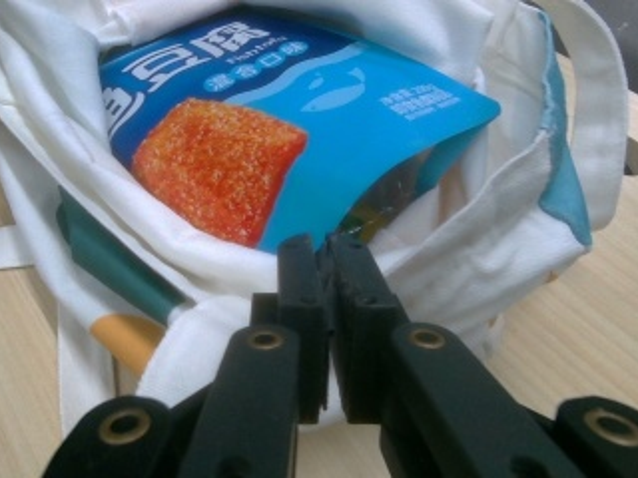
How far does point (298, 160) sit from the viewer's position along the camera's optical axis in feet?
0.522

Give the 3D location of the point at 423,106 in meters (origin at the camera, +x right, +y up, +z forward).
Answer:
(0.042, 0.054, 0.182)

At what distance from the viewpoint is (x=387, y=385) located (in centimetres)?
7.3

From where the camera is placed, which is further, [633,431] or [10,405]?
[10,405]

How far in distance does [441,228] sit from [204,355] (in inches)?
3.00

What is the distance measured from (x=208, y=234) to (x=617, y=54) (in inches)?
8.50

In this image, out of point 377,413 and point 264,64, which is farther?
point 264,64

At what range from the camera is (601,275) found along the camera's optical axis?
10.39 inches

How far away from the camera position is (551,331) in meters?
0.239

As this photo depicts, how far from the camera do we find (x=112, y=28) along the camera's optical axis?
9.20 inches

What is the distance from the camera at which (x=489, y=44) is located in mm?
217

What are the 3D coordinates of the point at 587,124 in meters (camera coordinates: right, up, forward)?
(0.137, 0.059, 0.235)

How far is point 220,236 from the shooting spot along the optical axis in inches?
6.39

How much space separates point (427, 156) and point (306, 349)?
125 mm

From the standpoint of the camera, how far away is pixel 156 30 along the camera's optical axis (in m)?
0.242

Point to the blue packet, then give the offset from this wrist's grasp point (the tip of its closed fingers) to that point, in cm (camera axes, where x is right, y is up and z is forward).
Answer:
(276, 130), offset (-1.5, 4.9, 5.8)

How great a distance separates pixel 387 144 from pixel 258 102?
0.062 meters

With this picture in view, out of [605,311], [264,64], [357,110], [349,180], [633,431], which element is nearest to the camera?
[633,431]
